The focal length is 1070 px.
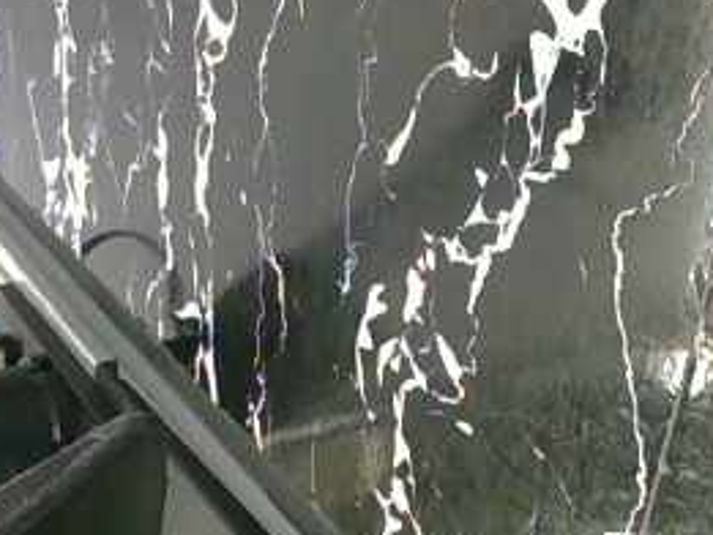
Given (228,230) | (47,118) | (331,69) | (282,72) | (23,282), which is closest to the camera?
(331,69)

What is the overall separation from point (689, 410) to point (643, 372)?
0.013 meters

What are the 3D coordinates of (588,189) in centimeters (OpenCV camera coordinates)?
(4.7, -1.5, 21.2)

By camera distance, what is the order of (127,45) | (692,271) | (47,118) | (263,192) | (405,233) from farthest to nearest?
(47,118), (127,45), (263,192), (405,233), (692,271)

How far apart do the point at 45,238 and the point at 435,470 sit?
323 millimetres

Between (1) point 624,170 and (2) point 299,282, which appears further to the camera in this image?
(2) point 299,282

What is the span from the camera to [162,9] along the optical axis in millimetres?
377

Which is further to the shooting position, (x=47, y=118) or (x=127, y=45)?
(x=47, y=118)

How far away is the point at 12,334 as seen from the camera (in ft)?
1.866

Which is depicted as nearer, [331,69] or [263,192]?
[331,69]

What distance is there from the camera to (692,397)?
19.5 centimetres

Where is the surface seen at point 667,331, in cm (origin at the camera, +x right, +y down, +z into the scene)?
(5.9, 1.2, 19.9)

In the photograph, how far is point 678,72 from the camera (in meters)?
0.189

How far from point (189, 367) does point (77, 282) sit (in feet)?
0.398

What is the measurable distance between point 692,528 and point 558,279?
57 millimetres

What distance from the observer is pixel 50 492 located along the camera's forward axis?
0.115m

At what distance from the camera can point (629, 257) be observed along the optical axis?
0.205 meters

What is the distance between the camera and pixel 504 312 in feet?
0.787

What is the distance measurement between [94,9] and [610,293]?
28.8cm

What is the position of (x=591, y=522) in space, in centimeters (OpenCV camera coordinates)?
(5.0, 5.5, 22.3)

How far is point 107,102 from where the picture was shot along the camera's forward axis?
17.05 inches

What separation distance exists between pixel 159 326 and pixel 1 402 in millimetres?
102

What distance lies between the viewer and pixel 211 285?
1.224 feet
